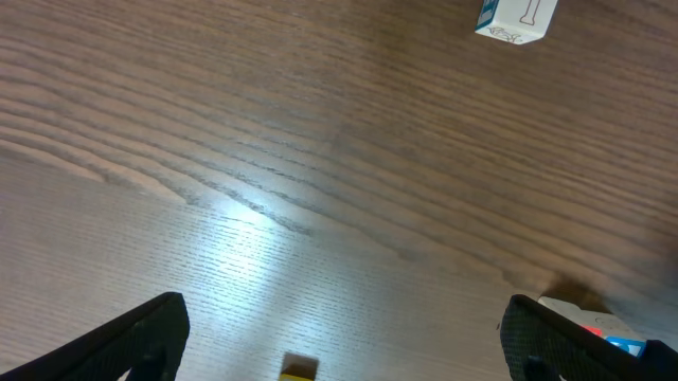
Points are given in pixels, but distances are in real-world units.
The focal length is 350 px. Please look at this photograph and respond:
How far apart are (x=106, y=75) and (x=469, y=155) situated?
0.821 feet

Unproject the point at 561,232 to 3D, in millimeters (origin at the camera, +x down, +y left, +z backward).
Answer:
(30, -160, -248)

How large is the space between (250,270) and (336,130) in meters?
0.13

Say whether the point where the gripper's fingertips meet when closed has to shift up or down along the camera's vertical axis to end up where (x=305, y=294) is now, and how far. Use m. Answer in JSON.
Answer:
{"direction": "down", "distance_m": 0.048}

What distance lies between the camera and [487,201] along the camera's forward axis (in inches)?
9.57

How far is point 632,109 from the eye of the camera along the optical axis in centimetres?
22.3

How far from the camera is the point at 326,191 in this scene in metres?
0.24

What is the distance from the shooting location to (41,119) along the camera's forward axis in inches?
9.32

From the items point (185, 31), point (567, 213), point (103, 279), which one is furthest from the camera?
point (103, 279)

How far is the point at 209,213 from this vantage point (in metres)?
0.25

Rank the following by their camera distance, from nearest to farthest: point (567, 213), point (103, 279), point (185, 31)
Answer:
1. point (185, 31)
2. point (567, 213)
3. point (103, 279)

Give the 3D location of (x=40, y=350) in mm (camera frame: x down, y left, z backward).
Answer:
(138, 258, -293)

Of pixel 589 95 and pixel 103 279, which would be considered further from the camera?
pixel 103 279

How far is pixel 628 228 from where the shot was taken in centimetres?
24.5

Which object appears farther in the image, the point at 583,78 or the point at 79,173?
the point at 79,173

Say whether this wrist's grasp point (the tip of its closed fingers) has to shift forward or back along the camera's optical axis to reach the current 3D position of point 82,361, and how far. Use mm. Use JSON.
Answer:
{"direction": "back", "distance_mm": 36}

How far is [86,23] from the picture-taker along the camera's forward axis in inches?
8.62

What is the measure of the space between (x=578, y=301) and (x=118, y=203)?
14.03 inches

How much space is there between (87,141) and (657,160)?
39.4 centimetres

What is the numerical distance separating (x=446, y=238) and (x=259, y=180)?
142 millimetres

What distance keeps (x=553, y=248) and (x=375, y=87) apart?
6.89 inches

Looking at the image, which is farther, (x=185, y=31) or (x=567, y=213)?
(x=567, y=213)

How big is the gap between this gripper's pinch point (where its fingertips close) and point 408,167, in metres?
0.16

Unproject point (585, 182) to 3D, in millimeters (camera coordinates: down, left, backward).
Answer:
(-6, -170, -237)

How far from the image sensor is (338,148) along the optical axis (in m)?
0.24

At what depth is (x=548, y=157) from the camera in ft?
0.77

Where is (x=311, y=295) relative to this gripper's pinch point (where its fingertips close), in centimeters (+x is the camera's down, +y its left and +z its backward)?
(4.8, 2.2, -17.4)
